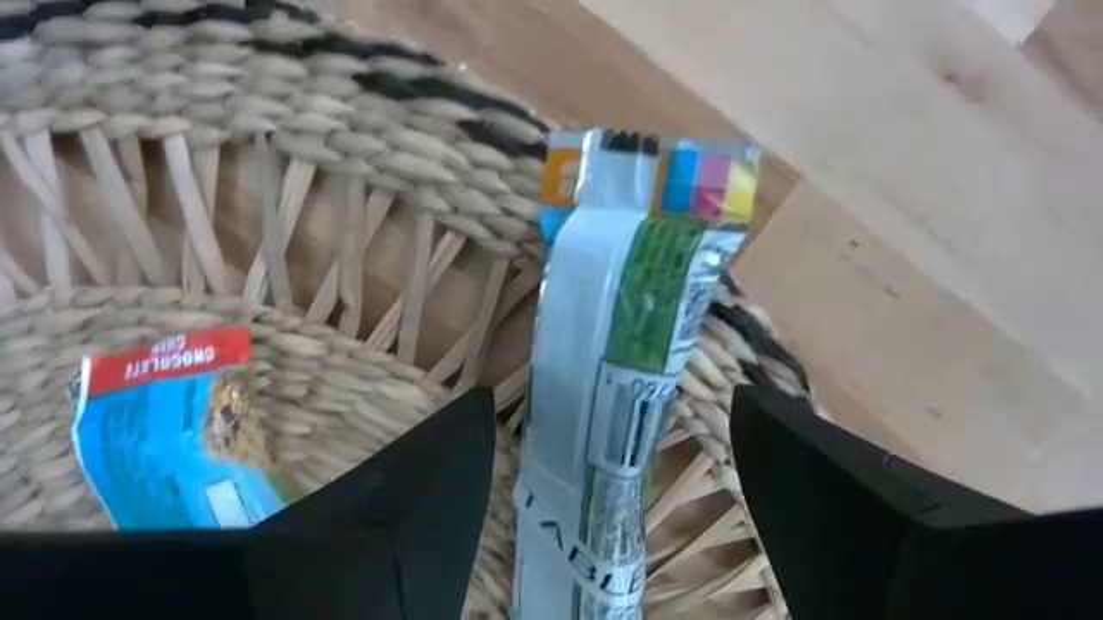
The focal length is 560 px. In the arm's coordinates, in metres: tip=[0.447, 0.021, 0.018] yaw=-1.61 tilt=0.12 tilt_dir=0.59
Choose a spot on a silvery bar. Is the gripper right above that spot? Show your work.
Silvery bar: pixel (614, 372)
Spot straight below the gripper: (612, 406)
Error right in the image ≈ 0.000 m
Error up in the image ≈ 0.012 m
Image right, in the arm's axes = (cos(yaw), sin(yaw)) = (cos(-1.61), sin(-1.61)) = (-0.039, -0.999)
Image up, in the arm's axes = (-sin(yaw), cos(yaw)) = (0.999, -0.039)
Move = error right × image right + error up × image up = 0.000 × (-0.039, -0.999) + 0.012 × (0.999, -0.039) = (0.012, 0.000) m
Target = tip + move = (0.447, 0.021) + (0.012, 0.000) = (0.459, 0.021) m
Distance to move = √(0.012² + 0.000²) = 0.012 m
Lined up (within 0.02 m)? 0.012 < 0.02, so yes
